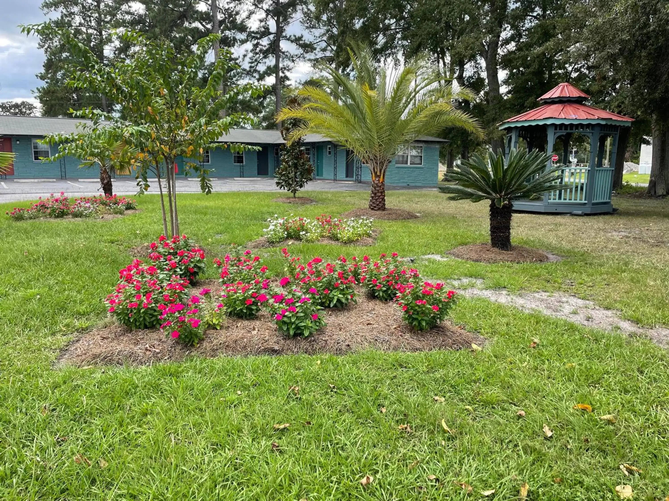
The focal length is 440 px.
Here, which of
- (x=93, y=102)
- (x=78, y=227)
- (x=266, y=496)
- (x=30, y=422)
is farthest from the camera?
(x=93, y=102)

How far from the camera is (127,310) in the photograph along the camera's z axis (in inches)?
140

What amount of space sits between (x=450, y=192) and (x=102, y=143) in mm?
5093

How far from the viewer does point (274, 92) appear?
3978cm

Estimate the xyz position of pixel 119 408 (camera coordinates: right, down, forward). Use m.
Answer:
(-1.24, 0.91, 2.54)

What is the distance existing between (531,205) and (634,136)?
16032 millimetres

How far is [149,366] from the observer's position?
3.09m

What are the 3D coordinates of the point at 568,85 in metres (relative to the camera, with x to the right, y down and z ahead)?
(7.00, -4.94, 13.19)

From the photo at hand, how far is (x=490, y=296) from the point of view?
4.93 m

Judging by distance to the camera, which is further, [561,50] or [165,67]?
[561,50]

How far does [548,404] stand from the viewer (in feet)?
8.65

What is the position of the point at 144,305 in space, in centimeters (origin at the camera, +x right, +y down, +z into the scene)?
(-152, 44, 353)

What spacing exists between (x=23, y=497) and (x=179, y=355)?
1425mm

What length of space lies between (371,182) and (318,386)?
2334 cm

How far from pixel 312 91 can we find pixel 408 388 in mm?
9547

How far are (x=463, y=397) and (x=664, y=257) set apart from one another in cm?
598

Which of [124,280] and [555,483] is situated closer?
[555,483]

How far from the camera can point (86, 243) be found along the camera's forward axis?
6934 mm

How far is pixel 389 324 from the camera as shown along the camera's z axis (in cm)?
384

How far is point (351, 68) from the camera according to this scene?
28047mm

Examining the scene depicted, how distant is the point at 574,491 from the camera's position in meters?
1.98

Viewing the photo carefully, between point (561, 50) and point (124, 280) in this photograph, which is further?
point (561, 50)

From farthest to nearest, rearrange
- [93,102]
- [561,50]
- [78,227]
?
[93,102]
[561,50]
[78,227]
